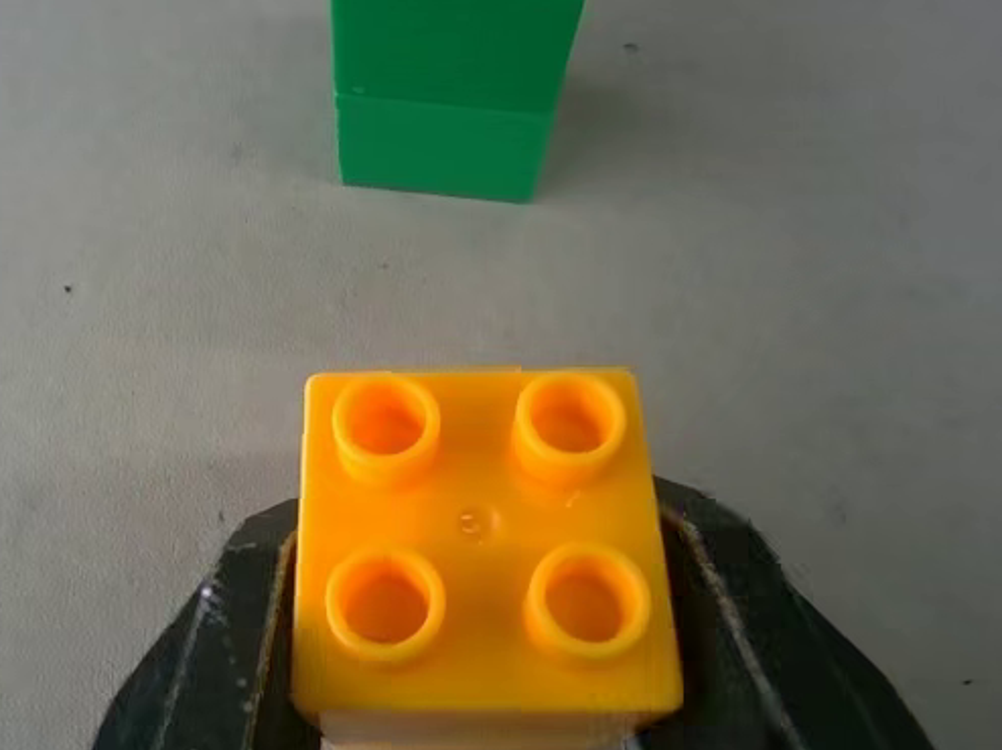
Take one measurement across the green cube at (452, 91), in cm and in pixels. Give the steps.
True span ≈ 3.2 cm
Endpoints: (335, 91), (560, 91)
Span in pixels = 560 - 335 = 225 px
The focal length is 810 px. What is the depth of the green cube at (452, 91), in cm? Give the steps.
Distance = focal length × true span / span in pixels = 810 × 3.2 / 225 = 11.5 cm
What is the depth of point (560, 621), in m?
0.073
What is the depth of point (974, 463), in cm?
11.2
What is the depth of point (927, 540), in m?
0.106
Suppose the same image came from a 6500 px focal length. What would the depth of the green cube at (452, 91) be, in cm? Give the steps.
Distance = focal length × true span / span in pixels = 6500 × 3.2 / 225 = 92.4 cm
